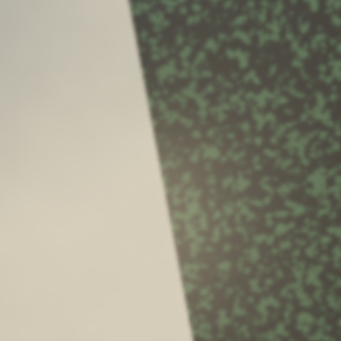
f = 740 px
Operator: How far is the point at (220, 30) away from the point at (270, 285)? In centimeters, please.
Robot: 6.5 cm
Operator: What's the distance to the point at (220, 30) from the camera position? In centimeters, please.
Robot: 17.6 cm
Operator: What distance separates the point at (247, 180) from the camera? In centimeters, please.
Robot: 18.7 cm
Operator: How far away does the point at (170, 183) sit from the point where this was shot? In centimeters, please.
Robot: 18.3 cm
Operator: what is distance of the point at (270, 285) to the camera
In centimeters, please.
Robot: 19.6 cm
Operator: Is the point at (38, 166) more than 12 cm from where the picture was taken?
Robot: yes
